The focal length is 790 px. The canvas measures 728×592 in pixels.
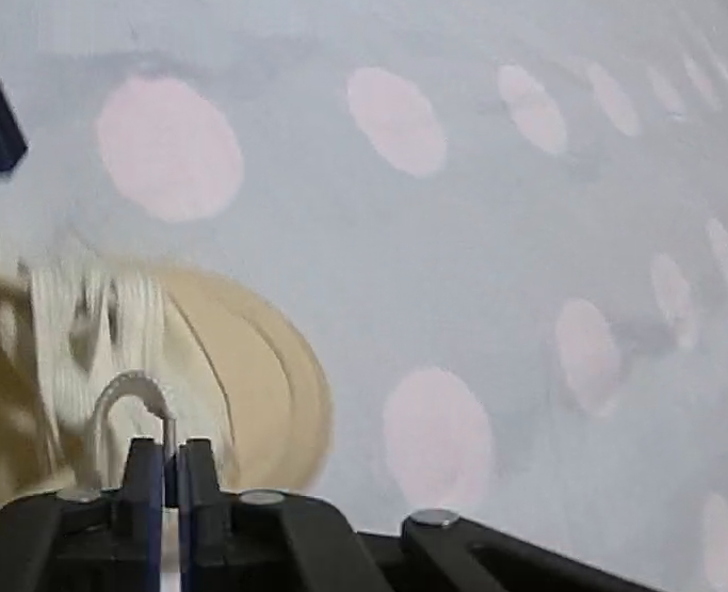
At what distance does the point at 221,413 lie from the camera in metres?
0.234

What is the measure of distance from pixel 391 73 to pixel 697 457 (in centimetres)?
33.1

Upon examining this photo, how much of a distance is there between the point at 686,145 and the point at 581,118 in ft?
0.655

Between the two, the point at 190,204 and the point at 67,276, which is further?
the point at 190,204

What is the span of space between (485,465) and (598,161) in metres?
0.301

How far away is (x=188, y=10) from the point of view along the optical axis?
385 millimetres

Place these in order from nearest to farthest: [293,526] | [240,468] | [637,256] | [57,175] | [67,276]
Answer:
[293,526], [67,276], [240,468], [57,175], [637,256]

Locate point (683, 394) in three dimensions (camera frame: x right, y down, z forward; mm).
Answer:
(232, 69, 537)

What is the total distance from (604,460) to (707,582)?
0.442 ft

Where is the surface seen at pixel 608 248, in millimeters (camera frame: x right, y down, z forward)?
(174, -32, 543)

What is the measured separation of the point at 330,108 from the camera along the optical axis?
0.419 metres

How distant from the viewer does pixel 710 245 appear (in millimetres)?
671

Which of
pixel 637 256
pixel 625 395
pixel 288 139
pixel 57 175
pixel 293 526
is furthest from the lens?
pixel 637 256

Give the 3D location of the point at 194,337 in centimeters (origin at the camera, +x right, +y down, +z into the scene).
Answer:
(-5.3, 1.3, 24.6)

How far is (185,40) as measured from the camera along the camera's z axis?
1.231 ft

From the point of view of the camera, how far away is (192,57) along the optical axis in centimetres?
37.2

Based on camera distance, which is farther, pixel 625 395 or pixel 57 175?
pixel 625 395

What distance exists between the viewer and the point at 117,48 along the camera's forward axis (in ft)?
1.135

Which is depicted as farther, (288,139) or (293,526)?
(288,139)

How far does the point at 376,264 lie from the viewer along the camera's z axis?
39.0cm

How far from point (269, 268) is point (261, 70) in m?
0.115

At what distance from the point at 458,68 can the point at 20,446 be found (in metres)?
0.399

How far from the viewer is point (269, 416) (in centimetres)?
25.0
